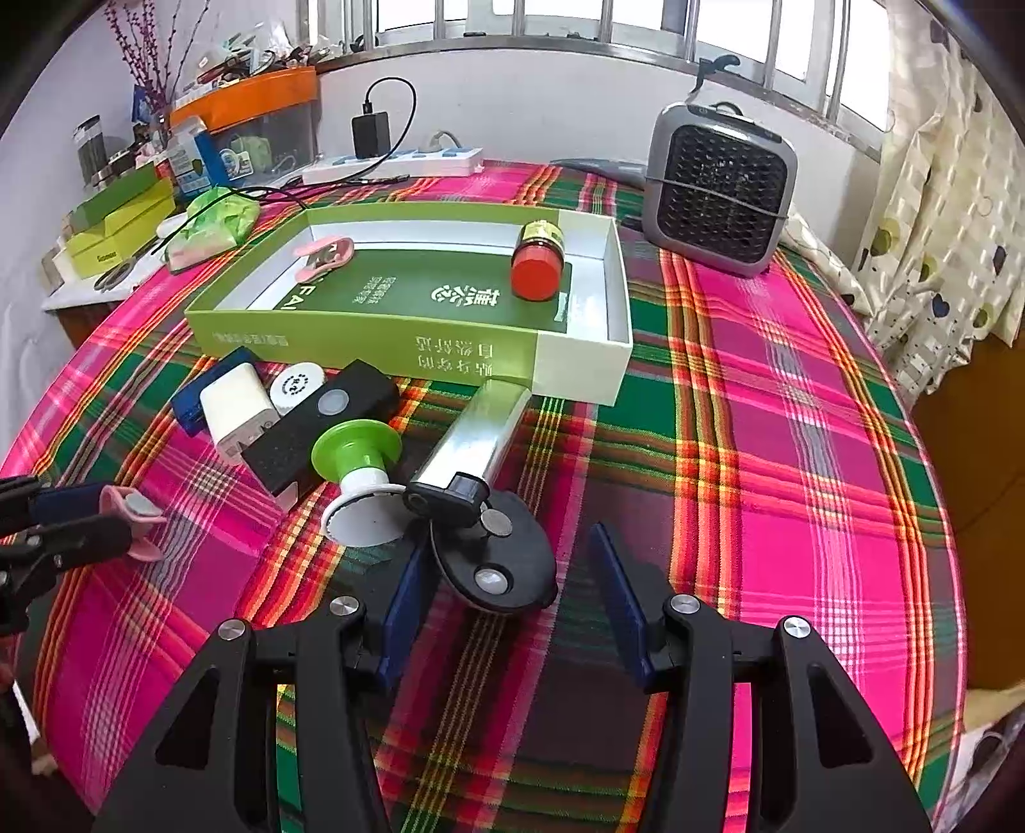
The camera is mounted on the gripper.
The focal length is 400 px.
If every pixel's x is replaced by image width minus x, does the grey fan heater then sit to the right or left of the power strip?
left
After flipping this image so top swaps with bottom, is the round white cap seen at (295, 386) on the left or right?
left
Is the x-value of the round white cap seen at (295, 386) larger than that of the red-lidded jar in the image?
no
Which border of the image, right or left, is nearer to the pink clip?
left
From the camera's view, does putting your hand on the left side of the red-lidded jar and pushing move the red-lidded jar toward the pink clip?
no
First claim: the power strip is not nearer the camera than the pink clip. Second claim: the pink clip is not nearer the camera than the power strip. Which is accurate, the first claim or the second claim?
the first claim
